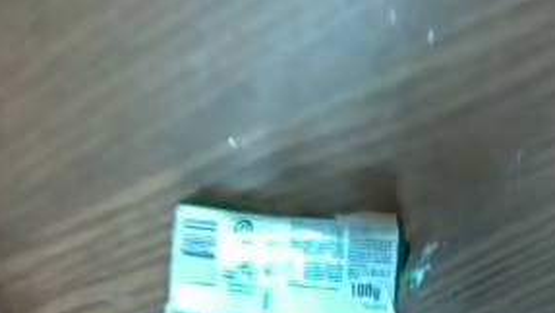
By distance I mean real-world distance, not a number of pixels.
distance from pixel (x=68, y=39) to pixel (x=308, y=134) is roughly 11.4cm
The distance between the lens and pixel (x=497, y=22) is 24.6cm.
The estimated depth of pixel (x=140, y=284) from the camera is 28.2cm.
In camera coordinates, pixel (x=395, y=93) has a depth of 25.5cm.
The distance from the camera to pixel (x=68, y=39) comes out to 27.2cm.
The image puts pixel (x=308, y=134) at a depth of 26.2cm.
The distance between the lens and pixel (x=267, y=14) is 25.8cm.
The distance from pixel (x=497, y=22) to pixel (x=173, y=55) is 13.4cm.
